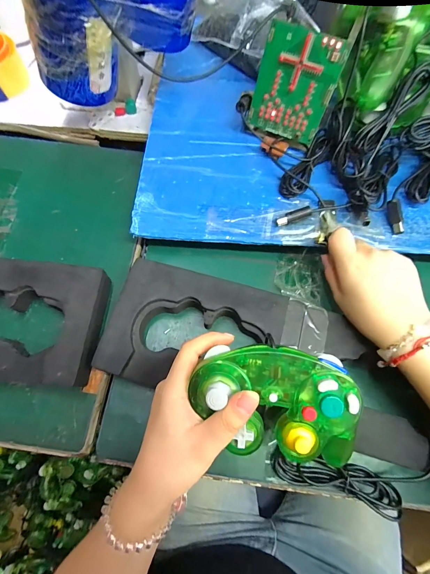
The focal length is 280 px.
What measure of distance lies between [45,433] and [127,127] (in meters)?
0.42

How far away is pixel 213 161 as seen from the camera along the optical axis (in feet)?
1.22

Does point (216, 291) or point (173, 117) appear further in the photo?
point (173, 117)

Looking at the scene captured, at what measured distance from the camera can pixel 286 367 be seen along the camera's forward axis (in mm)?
220

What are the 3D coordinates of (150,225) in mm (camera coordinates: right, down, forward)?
(-78, -74, 337)

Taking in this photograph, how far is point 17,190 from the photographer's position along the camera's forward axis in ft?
1.28

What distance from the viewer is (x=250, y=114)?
14.19 inches

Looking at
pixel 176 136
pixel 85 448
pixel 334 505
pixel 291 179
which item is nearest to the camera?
pixel 85 448

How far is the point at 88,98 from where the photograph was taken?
0.36 meters

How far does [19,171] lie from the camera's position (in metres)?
0.40

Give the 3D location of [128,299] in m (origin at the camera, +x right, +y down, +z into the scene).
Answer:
(-0.094, 0.013, 0.303)

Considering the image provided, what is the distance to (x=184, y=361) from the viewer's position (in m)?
0.23

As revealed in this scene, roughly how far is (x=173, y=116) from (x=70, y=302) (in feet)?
0.96

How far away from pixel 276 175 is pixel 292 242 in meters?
0.10

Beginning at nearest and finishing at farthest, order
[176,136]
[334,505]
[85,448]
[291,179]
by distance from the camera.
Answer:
[85,448], [291,179], [176,136], [334,505]

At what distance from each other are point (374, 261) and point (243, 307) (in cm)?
13.4

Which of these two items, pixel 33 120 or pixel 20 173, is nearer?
pixel 20 173

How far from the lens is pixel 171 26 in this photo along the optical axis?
1.084ft

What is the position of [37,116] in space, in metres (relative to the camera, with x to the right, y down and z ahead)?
(-0.297, -0.285, 0.468)

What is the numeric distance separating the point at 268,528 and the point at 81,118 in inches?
26.50

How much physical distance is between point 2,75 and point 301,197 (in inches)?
19.04

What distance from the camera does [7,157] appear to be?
1.350 feet

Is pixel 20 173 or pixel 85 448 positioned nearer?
pixel 85 448
